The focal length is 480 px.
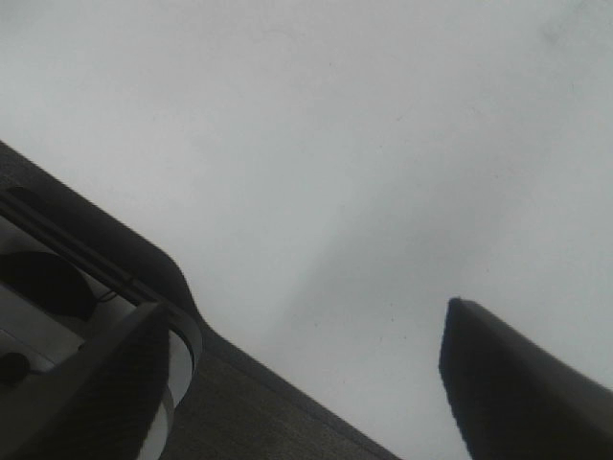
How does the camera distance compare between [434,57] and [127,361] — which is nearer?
[127,361]

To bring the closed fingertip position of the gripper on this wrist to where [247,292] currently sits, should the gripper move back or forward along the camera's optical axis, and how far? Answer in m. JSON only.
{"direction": "forward", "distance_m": 0.199}

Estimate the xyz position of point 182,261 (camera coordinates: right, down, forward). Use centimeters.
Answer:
(-8.2, 3.3, 31.7)

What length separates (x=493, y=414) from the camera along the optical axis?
9.6cm

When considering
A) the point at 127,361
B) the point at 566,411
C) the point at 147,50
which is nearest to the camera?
the point at 566,411

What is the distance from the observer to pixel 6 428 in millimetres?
66

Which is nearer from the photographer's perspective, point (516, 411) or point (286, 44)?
point (516, 411)

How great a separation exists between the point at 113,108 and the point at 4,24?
85 millimetres

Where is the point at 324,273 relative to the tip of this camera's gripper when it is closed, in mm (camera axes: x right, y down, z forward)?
(12, 11, 203)

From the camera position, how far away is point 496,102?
334 millimetres

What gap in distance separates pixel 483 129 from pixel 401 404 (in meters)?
0.20

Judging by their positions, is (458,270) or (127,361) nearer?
(127,361)

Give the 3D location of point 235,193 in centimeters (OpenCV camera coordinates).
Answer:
(-4.8, -1.2, 31.9)

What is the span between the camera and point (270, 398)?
3.978 ft

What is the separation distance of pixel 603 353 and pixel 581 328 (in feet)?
0.08

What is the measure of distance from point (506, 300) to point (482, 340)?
0.846 feet

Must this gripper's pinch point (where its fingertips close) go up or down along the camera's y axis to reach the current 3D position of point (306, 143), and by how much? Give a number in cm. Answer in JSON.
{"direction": "up", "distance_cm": 7.7}

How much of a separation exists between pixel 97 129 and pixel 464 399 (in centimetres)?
28.1

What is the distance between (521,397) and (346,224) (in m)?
0.24

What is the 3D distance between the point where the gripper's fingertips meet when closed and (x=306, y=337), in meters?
0.21

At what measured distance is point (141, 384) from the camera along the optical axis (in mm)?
101

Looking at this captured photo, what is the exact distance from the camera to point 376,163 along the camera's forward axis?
327 mm

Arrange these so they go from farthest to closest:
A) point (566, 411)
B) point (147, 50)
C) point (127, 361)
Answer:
point (147, 50)
point (127, 361)
point (566, 411)

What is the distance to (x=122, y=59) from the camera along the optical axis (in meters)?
0.31

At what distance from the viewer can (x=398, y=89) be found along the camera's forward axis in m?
0.33

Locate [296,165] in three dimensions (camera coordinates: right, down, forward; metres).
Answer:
(-0.007, -0.031, 0.322)

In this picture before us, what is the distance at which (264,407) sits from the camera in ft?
3.98
